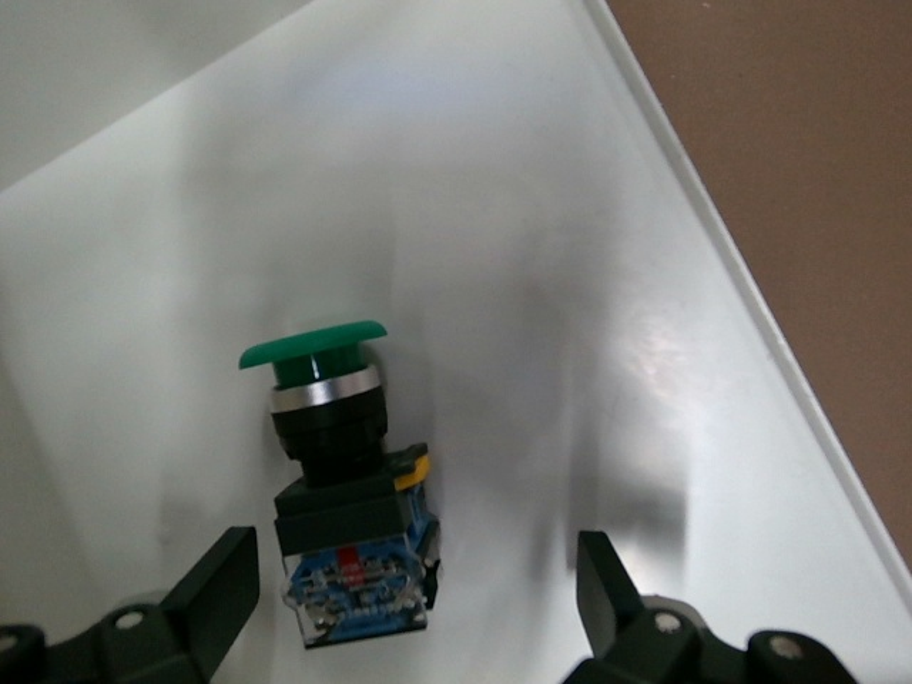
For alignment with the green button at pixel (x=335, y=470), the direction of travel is left.
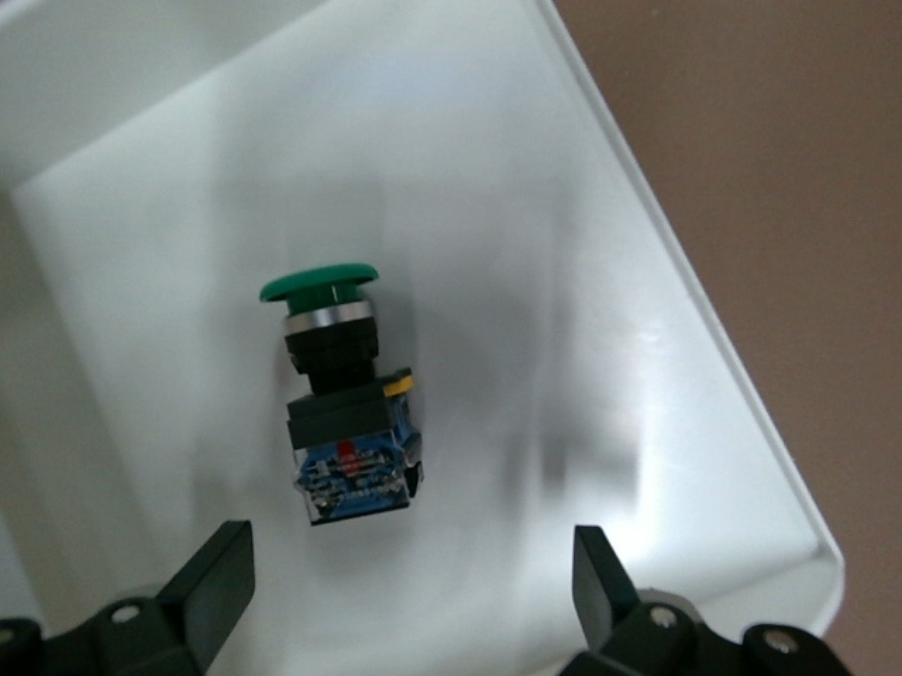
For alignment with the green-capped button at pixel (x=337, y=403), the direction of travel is left.
